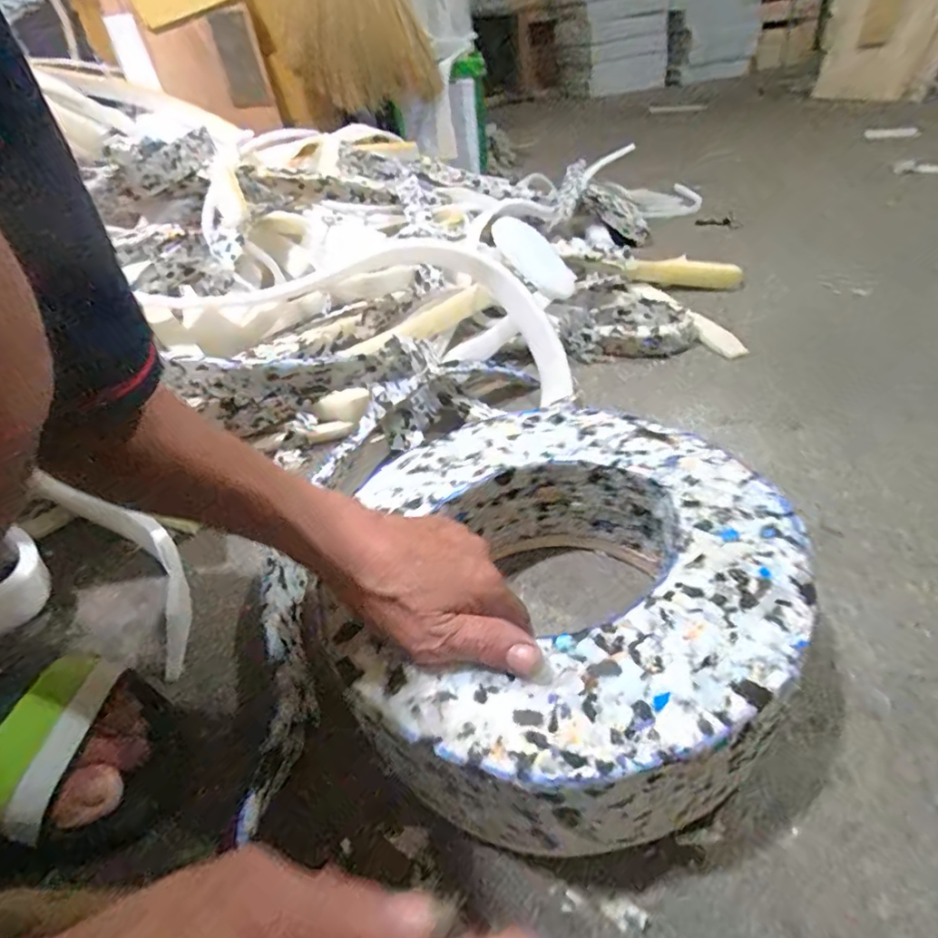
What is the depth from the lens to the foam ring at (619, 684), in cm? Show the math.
Edge pixels: (312, 629), (816, 629)
Real span across the view ≈ 34.6 cm
Span in pixels = 816 − 312 = 504 px
Focal length ≈ 540 px
Depth = focal length × real span ÷ span in pixels = 540 × 34.6 ÷ 504 = 37.1 cm
